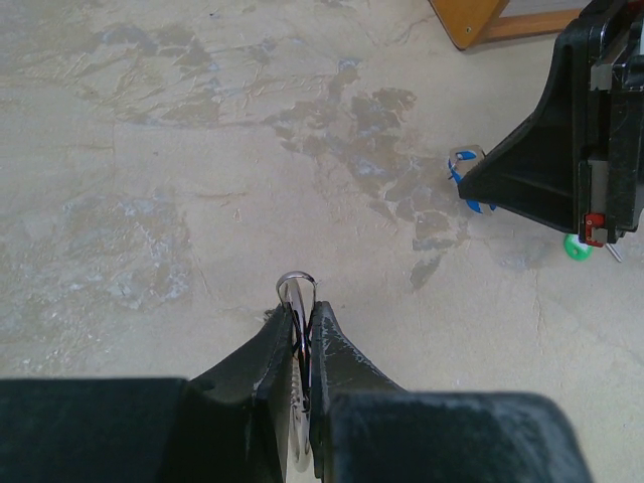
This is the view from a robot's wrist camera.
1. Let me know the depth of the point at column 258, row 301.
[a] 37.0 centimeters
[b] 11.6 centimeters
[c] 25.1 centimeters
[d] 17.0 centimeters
[c] 25.1 centimeters
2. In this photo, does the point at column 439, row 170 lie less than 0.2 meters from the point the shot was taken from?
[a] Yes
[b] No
[b] No
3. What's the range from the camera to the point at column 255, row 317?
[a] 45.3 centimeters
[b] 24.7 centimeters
[b] 24.7 centimeters
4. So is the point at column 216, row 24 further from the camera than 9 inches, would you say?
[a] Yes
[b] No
[a] Yes
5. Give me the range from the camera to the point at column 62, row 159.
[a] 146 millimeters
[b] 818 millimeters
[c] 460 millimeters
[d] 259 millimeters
[d] 259 millimeters
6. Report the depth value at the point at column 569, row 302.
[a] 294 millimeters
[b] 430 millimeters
[a] 294 millimeters
